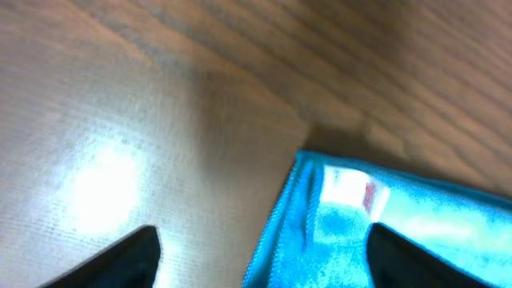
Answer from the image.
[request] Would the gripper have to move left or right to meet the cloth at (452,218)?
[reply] right
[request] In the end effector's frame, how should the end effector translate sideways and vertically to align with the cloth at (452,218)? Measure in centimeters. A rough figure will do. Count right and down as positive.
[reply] (13, 5)
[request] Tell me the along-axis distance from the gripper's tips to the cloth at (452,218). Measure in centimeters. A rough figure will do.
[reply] 6
